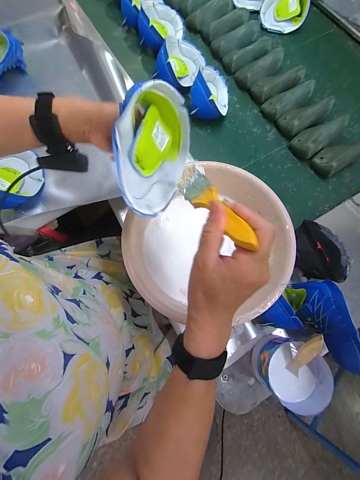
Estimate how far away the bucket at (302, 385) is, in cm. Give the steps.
Edges: (262, 338), (327, 407)
True size across the view ≈ 17.5 cm
Size in pixels = √((327 - 262)² + (407 - 338)²) = 95 px
Focal length ≈ 210 px
Distance from the camera = focal length · true size / size in pixels = 210 · 17.5 / 95 = 38.7 cm
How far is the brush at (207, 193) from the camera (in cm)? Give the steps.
Edges: (184, 166), (256, 250)
True size across the view ≈ 12.0 cm
Size in pixels = √((256 - 184)² + (250 - 166)²) = 111 px
Distance from the camera = focal length · true size / size in pixels = 210 · 12.0 / 111 = 22.7 cm
